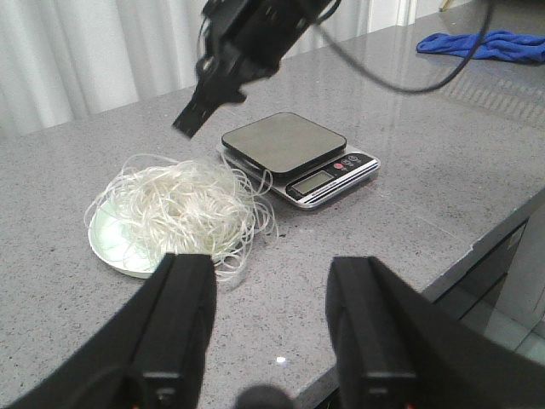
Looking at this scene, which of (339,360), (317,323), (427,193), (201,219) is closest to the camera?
(339,360)

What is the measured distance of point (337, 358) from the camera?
0.101m

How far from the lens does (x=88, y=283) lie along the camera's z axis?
0.427m

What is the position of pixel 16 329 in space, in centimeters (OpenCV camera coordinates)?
(-23.4, 13.1, 38.4)

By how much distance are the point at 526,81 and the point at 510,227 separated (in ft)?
1.486

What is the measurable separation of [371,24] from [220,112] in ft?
2.051

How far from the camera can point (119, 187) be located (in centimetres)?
45.8

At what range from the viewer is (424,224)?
0.479 m

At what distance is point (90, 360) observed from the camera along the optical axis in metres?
0.073

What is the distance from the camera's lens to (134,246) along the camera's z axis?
45.9cm

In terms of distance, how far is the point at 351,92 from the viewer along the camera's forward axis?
81.8 centimetres

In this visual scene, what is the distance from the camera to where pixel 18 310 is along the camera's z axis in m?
0.402

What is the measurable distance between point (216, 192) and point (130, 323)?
0.347m

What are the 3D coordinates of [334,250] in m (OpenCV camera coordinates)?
(0.066, 0.070, 0.449)

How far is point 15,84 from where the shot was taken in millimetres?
707

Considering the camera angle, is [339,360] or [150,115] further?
[150,115]

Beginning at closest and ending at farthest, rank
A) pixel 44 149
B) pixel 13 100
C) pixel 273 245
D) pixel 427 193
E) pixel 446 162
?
pixel 273 245, pixel 427 193, pixel 446 162, pixel 44 149, pixel 13 100

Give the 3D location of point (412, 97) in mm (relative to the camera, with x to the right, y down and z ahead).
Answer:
(259, -164, 781)

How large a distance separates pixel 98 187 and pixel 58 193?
0.051 meters

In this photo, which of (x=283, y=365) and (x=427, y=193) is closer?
(x=283, y=365)

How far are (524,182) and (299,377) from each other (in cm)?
39.6

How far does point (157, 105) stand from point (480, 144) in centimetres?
56.7

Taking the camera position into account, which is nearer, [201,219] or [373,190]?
[201,219]
